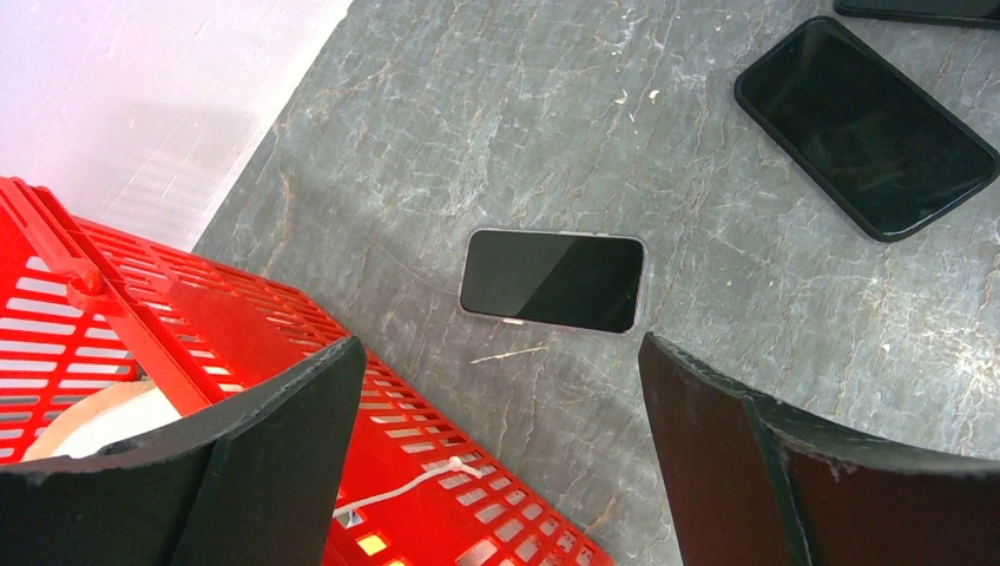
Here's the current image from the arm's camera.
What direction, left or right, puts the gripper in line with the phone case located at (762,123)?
Right.
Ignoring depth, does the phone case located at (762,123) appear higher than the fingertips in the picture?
Yes.
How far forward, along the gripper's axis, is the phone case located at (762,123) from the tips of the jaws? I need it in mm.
228 millimetres.
